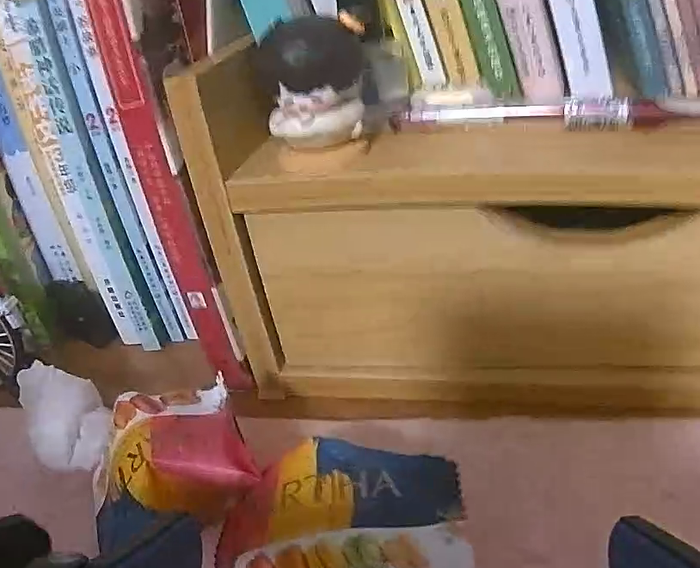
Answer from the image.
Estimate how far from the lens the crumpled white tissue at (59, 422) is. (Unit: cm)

22.1cm

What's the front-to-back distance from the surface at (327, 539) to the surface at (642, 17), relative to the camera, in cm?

4.8cm

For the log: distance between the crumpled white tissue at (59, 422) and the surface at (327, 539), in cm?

12.6cm

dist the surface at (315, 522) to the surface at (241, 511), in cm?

2.7cm

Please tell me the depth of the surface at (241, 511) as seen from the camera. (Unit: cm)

17.2cm

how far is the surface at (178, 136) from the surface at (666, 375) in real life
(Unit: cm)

18.3cm

